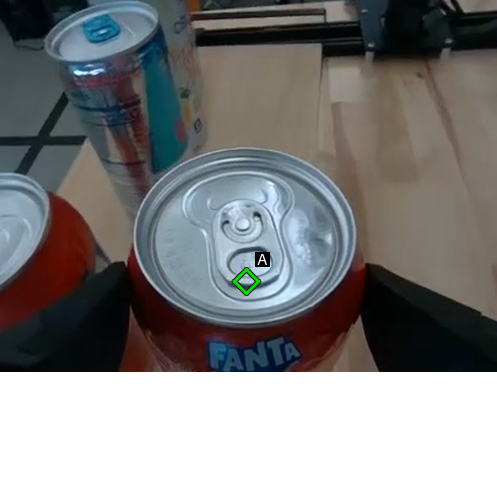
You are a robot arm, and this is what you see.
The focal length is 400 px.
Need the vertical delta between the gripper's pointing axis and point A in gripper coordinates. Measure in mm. up by 13
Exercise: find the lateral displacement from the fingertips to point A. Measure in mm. left by 4
